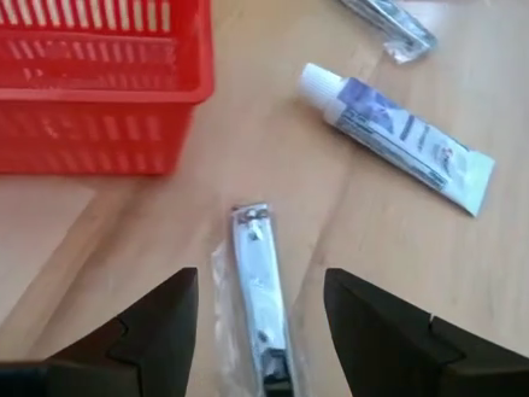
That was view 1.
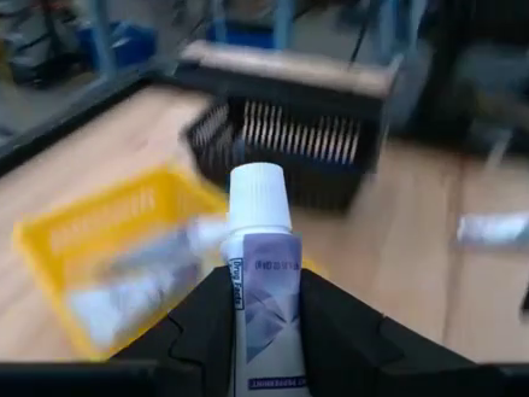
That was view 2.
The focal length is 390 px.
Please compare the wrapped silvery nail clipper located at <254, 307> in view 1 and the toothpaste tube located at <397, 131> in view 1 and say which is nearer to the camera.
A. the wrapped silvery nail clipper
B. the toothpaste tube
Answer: A. the wrapped silvery nail clipper
